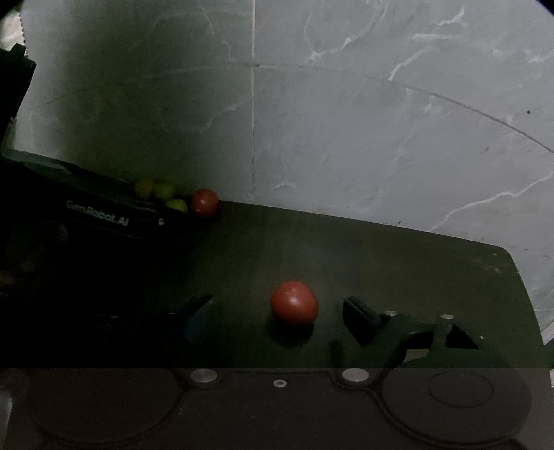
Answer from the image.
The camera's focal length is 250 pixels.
The scene depth at the spot at pixel 104,93 is 207 mm.
The spot at pixel 120,429 sits 32 mm from the camera.
The spot at pixel 453,99 appears at a camera distance of 158 mm.
The spot at pixel 277,20 lies at a distance from the spot at pixel 453,99 of about 156 mm.
The direct distance between the spot at pixel 120,429 and the spot at pixel 436,187 works out to 275 mm.
